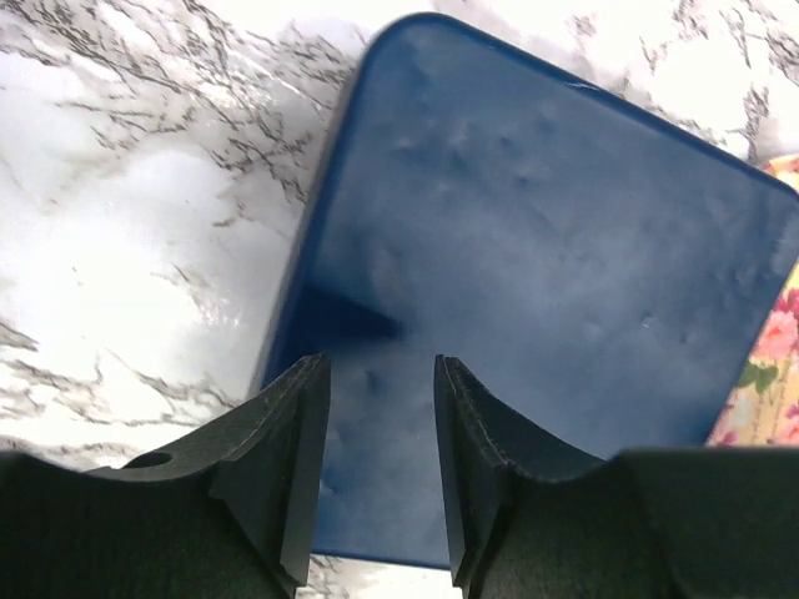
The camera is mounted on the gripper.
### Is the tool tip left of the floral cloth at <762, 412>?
Yes.

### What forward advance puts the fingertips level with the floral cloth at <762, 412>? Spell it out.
Six centimetres.

